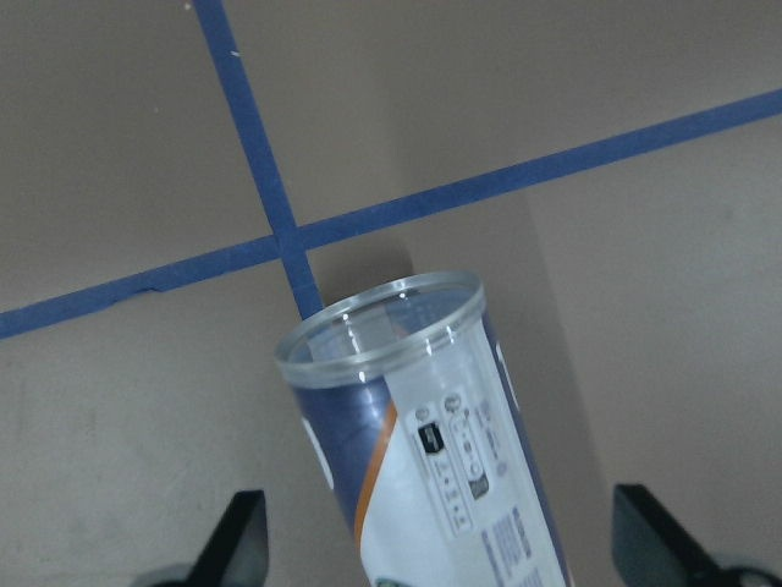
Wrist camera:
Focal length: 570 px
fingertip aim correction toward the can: 12 millimetres to the left, 34 millimetres up
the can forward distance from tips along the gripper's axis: 11 millimetres
